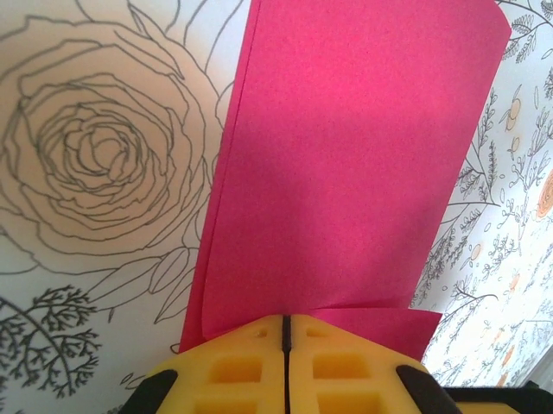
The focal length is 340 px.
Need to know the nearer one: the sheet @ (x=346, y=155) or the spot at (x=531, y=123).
sheet @ (x=346, y=155)
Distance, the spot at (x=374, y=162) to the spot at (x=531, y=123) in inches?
5
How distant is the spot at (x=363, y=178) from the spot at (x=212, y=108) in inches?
2
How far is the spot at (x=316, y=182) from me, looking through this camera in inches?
3
